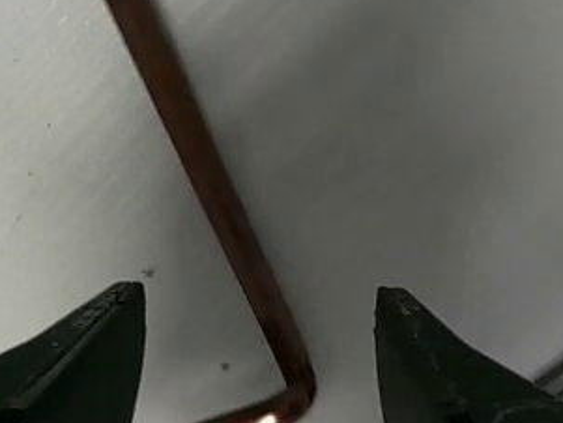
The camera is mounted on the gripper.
Prompt: So how much further back is the hex key @ column 158, row 73 than the spot at column 32, row 380, then? Reply in plain English.
Response: How much farther the hex key @ column 158, row 73 is than the spot at column 32, row 380 from the camera: 6.0cm.

Prompt: How far is the spot at column 371, row 165 from where the picture was taken? Reply in plain English.
Response: The spot at column 371, row 165 has a depth from the camera of 17.0cm.

Prompt: For this image, determine the depth of the spot at column 332, row 139. Reply in plain English.
Response: The spot at column 332, row 139 appears at a camera distance of 16.6cm.

